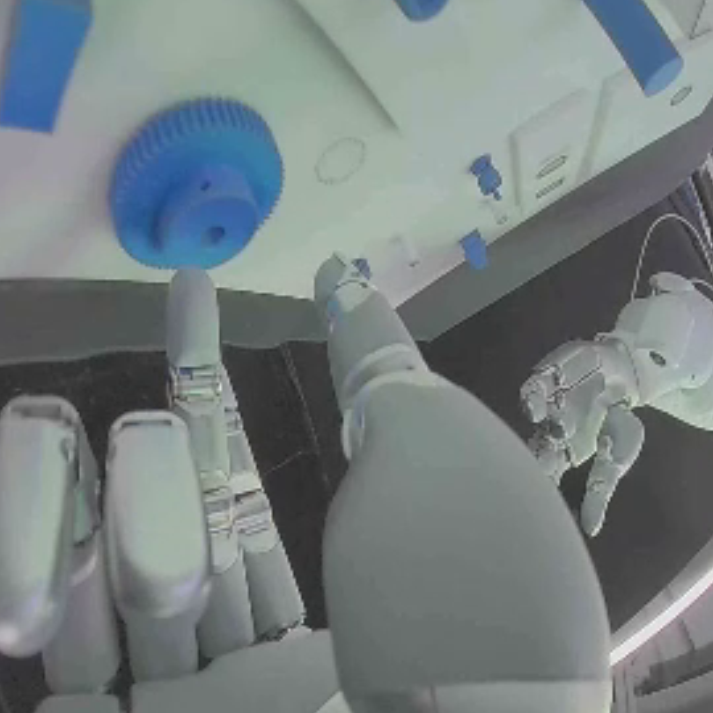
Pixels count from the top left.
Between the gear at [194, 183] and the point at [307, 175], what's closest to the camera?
The gear at [194, 183] sits closer.
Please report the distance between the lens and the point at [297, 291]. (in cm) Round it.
The camera is 25 cm from the point at [297, 291].
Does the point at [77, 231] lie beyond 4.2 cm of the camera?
Yes
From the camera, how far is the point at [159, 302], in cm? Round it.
17 cm from the camera.
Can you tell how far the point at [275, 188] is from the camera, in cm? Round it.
12 cm from the camera.
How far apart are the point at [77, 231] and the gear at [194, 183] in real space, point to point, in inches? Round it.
Best guess: 2 in.
